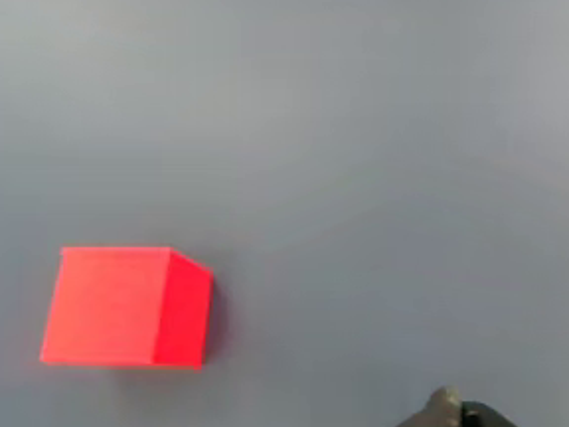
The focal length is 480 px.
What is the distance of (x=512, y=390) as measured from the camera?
160 millimetres

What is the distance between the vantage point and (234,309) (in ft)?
0.639

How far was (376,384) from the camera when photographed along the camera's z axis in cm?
17.3

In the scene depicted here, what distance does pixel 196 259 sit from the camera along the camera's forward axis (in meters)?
0.205

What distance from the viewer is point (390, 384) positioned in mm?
172

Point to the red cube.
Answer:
[125,307]

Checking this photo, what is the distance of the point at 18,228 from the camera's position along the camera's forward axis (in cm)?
22.9

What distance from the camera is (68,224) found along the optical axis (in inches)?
8.82
